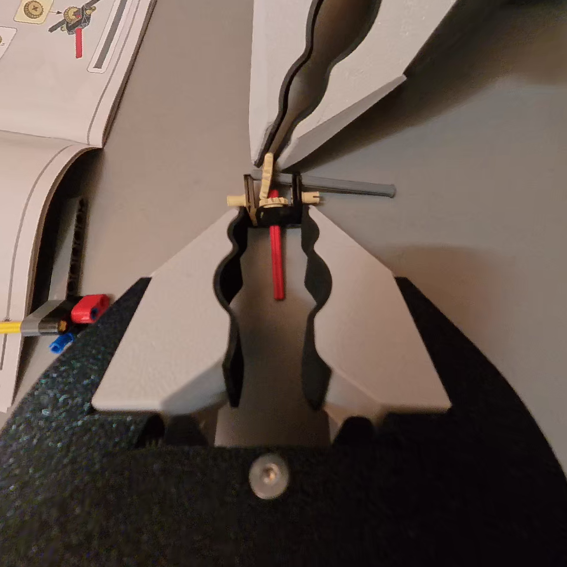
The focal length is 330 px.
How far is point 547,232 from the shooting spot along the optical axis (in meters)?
0.145

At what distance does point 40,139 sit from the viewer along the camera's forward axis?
0.521 ft

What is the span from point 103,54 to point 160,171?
8.2 cm

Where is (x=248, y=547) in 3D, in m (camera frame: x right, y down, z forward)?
(-0.005, 0.034, 0.047)

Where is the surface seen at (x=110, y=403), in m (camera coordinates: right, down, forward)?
(-0.033, 0.022, 0.065)

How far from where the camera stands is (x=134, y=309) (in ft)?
0.277

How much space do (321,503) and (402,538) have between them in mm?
11

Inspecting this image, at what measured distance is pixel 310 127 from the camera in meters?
0.124

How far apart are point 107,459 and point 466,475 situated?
59mm

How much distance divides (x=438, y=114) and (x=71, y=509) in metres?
0.187

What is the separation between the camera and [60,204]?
150mm

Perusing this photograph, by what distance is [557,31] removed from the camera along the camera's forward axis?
0.517 ft

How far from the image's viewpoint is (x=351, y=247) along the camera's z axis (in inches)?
4.23

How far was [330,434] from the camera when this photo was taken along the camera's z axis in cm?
13.4

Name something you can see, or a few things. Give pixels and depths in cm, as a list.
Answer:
- black Technic frame assembly (274, 216): 13.9 cm
- grey table (519, 238): 14.5 cm
